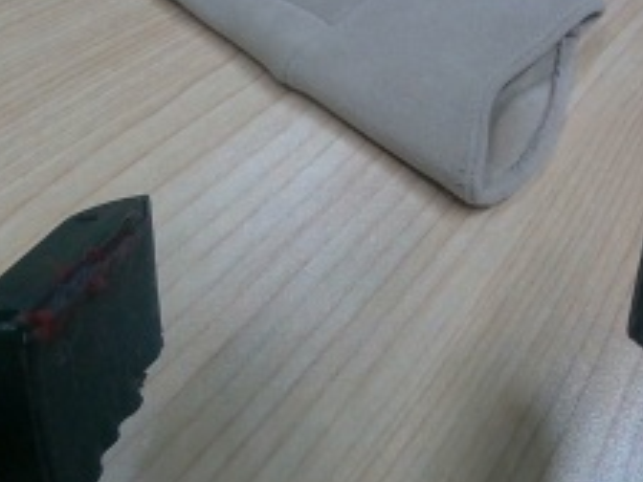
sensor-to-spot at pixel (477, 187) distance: 13.7 centimeters.
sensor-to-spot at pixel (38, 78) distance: 15.4 centimeters.
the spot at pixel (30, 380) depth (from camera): 6.3 centimeters.
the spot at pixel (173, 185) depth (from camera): 13.8 centimeters.
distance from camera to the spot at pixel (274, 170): 14.2 centimeters.
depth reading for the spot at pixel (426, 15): 16.9 centimeters.
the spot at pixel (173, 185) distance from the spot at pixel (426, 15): 8.5 centimeters.
